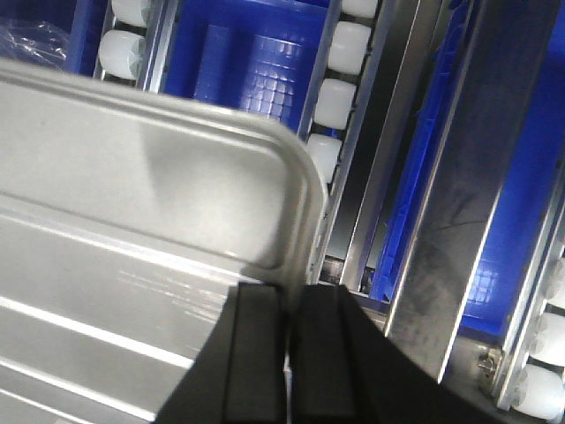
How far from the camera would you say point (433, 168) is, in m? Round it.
About 0.24 meters.

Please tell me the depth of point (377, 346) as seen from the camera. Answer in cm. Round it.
About 8 centimeters.

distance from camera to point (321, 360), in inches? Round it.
About 3 inches.

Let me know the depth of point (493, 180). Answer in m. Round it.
About 0.23 meters.

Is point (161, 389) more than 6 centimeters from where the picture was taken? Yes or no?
Yes.

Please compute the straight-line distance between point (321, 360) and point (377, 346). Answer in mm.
About 11 millimeters.

